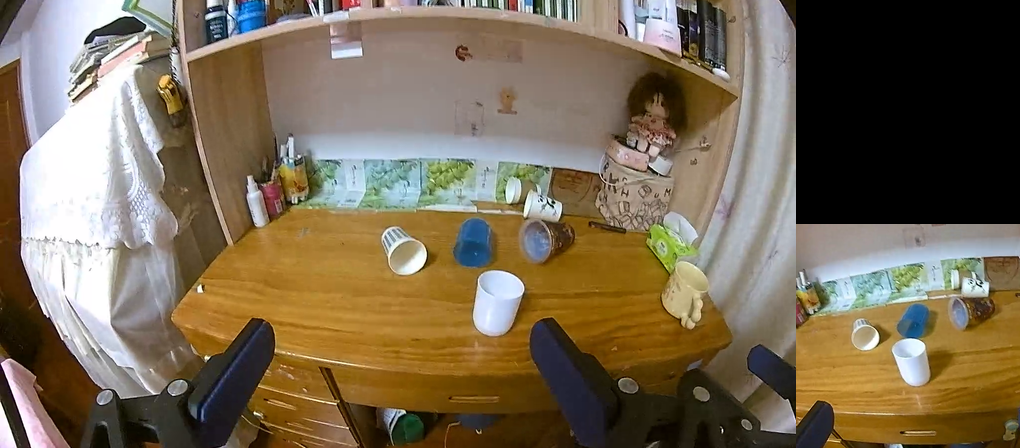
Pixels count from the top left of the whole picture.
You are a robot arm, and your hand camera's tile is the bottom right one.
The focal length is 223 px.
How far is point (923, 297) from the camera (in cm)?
78.1
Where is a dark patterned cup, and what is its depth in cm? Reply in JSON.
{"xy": [971, 311], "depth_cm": 55.6}
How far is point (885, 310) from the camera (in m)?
0.757
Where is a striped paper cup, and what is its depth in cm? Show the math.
Position in the image: (865, 334)
Opposite edges: (851, 334), (879, 334)
Apparent size = 879 − 851 = 28 px
Physical size ≈ 7.6 cm
Depth = focal length × physical size / apparent size = 223 × 7.6 / 28 = 60.5 cm
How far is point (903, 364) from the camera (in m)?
0.428
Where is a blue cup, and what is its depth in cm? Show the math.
Position in the image: (913, 320)
Opposite edges: (903, 314), (927, 329)
Apparent size = √((927 − 903)² + (329 − 314)²) = 28 px
Physical size ≈ 7.5 cm
Depth = focal length × physical size / apparent size = 223 × 7.5 / 28 = 59.7 cm
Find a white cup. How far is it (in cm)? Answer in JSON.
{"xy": [911, 361], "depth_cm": 42.0}
